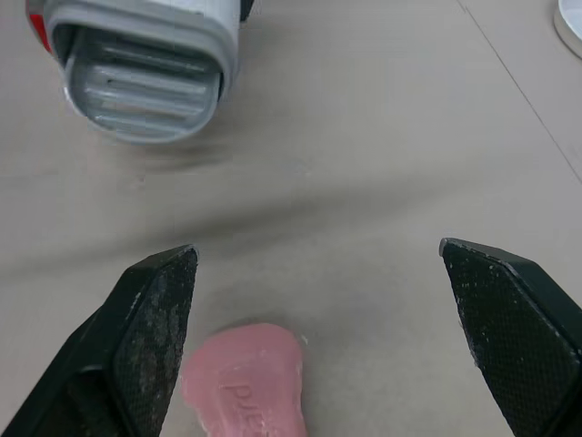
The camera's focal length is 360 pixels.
Now find how far the soap at x=244, y=387 is from the surface at x=350, y=238. Report lengths in centimeters. Answer in a sentence. Answer NOT_FOUND if you can't see it. Answer: It's about 8.8 centimeters.
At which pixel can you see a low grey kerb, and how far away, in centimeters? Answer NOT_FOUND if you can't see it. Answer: NOT_FOUND
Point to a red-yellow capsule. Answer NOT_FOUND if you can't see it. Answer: NOT_FOUND
